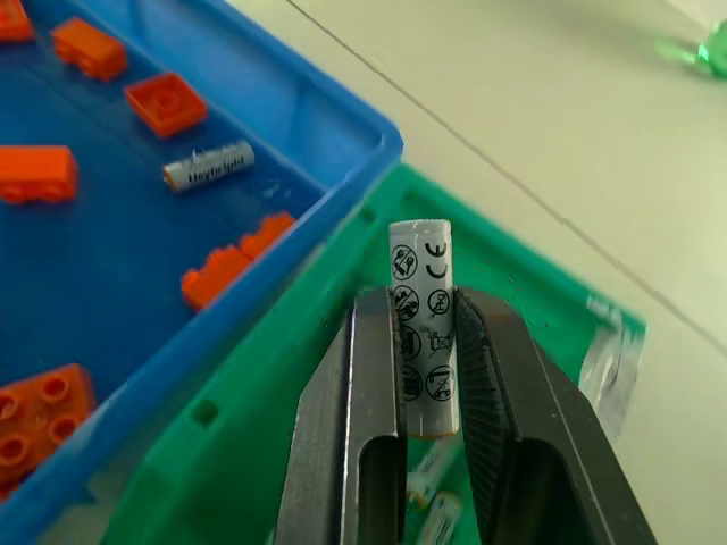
Question: Check whether the width of the battery at (206, 167) is under 3 cm.
Answer: yes

Question: Whats the length of the battery at (206, 167)
Use cm. A rough figure will do. Just the number.
Answer: 5

